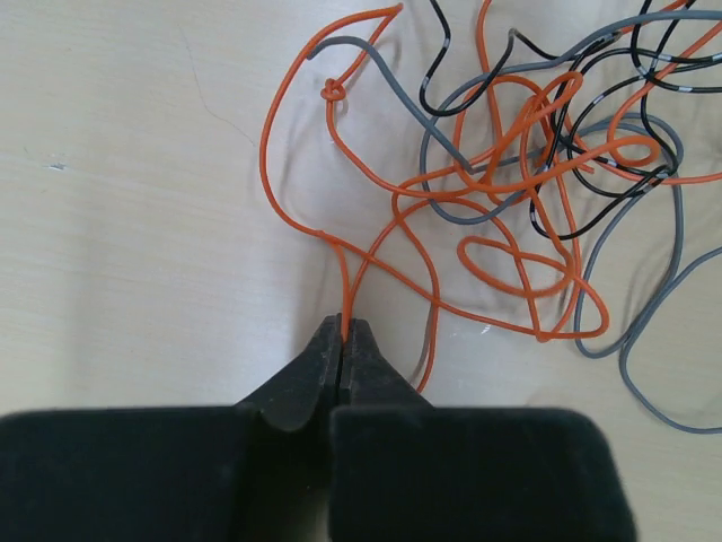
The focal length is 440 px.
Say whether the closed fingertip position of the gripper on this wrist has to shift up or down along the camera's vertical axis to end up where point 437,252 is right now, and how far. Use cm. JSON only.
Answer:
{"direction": "up", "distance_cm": 2.5}

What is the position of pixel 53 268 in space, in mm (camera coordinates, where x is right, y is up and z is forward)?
(-107, 3, 150)

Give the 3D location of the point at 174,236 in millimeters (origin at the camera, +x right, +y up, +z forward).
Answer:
(-64, 14, 149)

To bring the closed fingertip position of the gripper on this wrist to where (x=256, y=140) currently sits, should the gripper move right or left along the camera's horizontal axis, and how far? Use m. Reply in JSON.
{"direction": "left", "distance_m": 0.029}

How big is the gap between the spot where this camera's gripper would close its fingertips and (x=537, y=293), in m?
0.07

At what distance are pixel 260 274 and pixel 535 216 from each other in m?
0.10

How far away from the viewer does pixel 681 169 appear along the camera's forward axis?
14.8cm

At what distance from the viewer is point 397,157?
0.15 meters

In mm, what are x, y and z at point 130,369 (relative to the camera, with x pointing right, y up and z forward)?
(-83, -33, 156)

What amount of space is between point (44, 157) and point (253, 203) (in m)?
0.07

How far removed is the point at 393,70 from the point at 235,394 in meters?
0.11

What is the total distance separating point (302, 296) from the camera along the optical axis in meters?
0.15

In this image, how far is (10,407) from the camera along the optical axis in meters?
0.16

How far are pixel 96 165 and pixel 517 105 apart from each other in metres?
0.14

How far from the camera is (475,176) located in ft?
0.48

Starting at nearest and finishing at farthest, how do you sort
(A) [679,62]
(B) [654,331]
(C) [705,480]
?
(C) [705,480]
(A) [679,62]
(B) [654,331]

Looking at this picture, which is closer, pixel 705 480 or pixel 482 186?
pixel 705 480

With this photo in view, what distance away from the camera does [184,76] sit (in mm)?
141

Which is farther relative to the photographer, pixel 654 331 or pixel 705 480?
pixel 654 331

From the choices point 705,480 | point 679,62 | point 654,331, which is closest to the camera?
point 705,480

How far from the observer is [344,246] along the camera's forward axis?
14.8cm

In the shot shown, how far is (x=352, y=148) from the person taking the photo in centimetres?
14.5

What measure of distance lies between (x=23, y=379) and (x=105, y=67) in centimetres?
11.2

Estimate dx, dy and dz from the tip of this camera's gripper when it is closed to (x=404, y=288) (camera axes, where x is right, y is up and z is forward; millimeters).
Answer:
(20, 12, 3)

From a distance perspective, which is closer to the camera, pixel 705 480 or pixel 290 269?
pixel 705 480

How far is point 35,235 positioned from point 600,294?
19.6 centimetres

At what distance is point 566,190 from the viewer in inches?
5.83
